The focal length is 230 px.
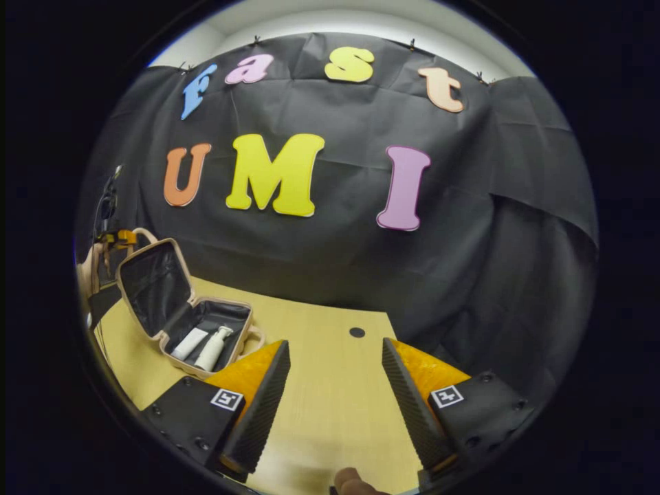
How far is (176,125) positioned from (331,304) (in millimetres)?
1235

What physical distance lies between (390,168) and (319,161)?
0.796 ft

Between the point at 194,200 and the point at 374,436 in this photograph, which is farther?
the point at 194,200

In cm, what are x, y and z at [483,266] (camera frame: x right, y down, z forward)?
(68.6, 7.7, 83.9)

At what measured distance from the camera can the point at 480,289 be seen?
83.1 centimetres

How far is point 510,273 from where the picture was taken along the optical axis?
2.282 ft

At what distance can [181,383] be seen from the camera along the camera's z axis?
0.215 ft

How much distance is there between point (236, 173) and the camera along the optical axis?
2.536ft

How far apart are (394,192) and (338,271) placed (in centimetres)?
38.1

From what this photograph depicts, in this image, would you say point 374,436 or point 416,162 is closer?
point 374,436

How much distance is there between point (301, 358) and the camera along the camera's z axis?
569 mm

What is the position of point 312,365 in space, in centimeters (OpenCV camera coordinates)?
(-4.9, 36.8, 54.7)

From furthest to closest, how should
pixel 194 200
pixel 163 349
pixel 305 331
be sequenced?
pixel 194 200 > pixel 305 331 > pixel 163 349

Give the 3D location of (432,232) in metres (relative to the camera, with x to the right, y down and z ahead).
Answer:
(0.387, -0.071, 0.791)

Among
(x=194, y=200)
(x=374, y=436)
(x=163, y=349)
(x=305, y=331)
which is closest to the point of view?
(x=374, y=436)

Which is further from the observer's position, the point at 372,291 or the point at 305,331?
the point at 372,291

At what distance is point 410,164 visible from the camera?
71.0 cm

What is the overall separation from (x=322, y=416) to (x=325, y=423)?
0.081 feet

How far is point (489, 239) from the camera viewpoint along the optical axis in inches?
32.26

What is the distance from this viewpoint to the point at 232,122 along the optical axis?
74.8cm

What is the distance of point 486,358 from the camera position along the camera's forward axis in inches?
27.15

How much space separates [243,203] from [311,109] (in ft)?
1.580

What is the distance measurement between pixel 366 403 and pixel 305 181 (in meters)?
0.784
